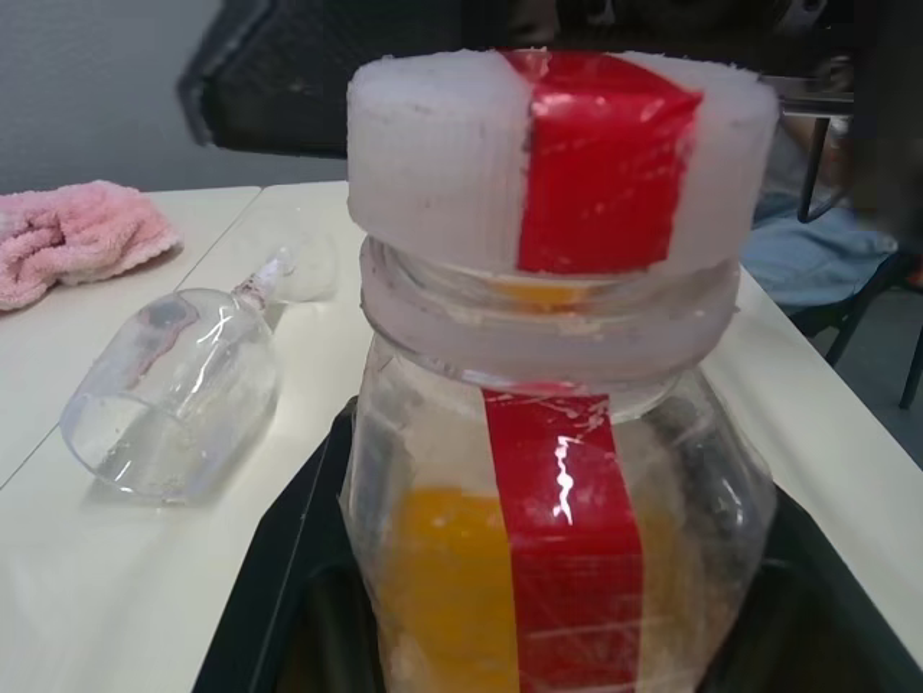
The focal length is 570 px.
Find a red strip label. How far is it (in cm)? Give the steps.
Pixel: (610, 136)
Edges: (530, 162), (685, 162)
Apparent size = 685 - 530 = 155 px
True size ~ 1.6 cm
Depth = focal length * true size / apparent size = 570 * 1.6 / 155 = 5.9 cm
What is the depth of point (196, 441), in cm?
26.0
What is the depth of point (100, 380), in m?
0.236
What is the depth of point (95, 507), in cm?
24.7
